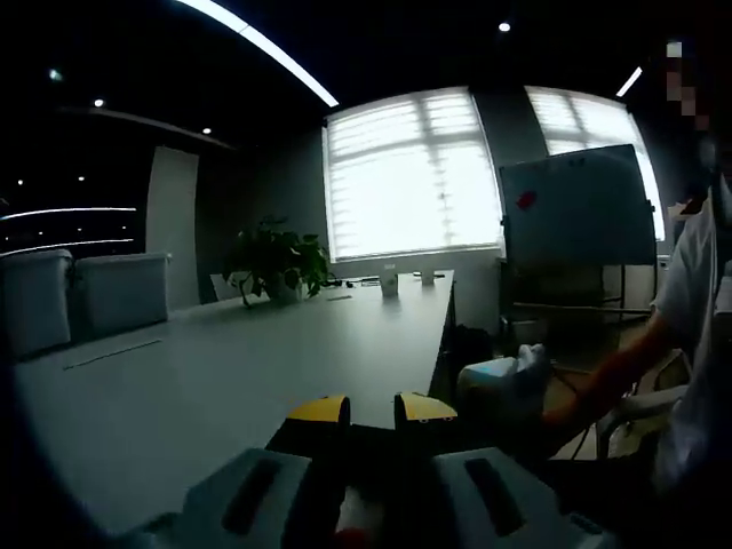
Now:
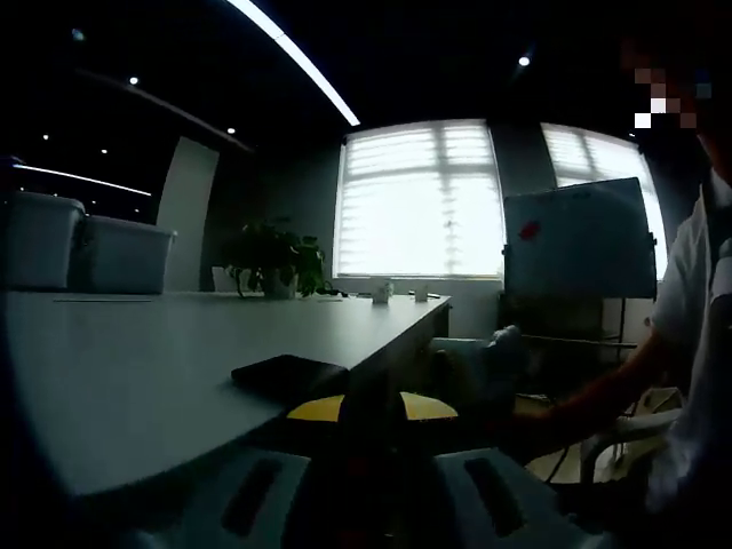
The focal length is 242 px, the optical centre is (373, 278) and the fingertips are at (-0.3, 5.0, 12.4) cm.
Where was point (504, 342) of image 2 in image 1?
[534, 368]
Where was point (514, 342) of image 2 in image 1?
[541, 367]
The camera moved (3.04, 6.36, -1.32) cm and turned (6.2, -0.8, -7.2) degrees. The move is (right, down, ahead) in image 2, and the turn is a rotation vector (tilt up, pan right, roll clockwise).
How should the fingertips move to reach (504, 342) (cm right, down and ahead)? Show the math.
Same point in image 1: (534, 368)
Lens distortion: too large to triangulate
Estimated depth ≈ 15.7 cm
Right of the camera ≈ 9.8 cm
Down from the camera ≈ 4.8 cm
Offset = (right, down, depth) − fingertips = (9.8, 4.8, 15.7) − (-0.3, 5.0, 12.4) = (10.1, -0.2, 3.3) cm
Between the fingers? no
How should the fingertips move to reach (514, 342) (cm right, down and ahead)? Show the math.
Same point in image 1: (541, 367)
Lens distortion: too large to triangulate
Estimated depth ≈ 15.6 cm
Right of the camera ≈ 10.6 cm
Down from the camera ≈ 4.9 cm
Offset = (right, down, depth) − fingertips = (10.6, 4.9, 15.6) − (-0.3, 5.0, 12.4) = (10.9, -0.1, 3.2) cm
Between the fingers? no
